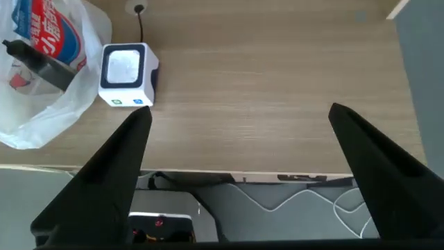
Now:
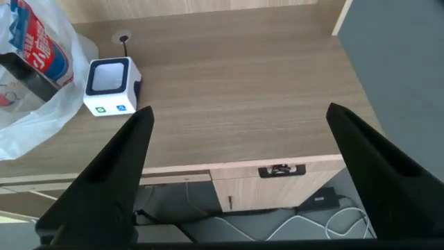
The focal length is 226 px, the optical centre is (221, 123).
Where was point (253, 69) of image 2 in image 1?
[285, 62]
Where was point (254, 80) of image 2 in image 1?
[285, 76]
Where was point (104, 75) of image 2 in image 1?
[118, 65]
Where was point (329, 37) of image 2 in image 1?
[384, 20]
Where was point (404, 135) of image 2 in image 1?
[440, 119]
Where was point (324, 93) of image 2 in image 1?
[364, 98]
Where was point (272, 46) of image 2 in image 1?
[310, 30]
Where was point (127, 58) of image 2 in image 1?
[143, 45]
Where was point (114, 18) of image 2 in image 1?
out of view
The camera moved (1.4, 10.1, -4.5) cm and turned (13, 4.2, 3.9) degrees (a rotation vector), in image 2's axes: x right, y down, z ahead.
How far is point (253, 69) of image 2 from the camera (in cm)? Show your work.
Match in image 1: (285, 62)
Lens distortion: small
Corrected for the turn = (285, 62) rotated by (-13, -4.2, -3.9) degrees = (263, 112)
Parallax in y = 112 - 69 = 43 px
Pixels from centre = 112 - 123 = -11 px
Depth = (focal length · move down - pixels from centre · move ahead) / parallax = (226 · 10.1 - (-11) · (-4.5)) / 43 = (2282.6 - 49.5) / 43 = 2233.1 / 43 = 51.9 cm
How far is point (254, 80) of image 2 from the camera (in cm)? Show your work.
Match in image 1: (285, 76)
Lens distortion: small
Corrected for the turn = (285, 76) rotated by (-13, -4.2, -3.9) degrees = (265, 125)
Parallax in y = 125 - 80 = 45 px
Pixels from centre = 125 - 123 = 2 px
Depth = (focal length · move down - pixels from centre · move ahead) / parallax = (226 · 10.1 - 2 · (-4.5)) / 45 = (2282.6 - (-9)) / 45 = 2291.6 / 45 = 50.9 cm
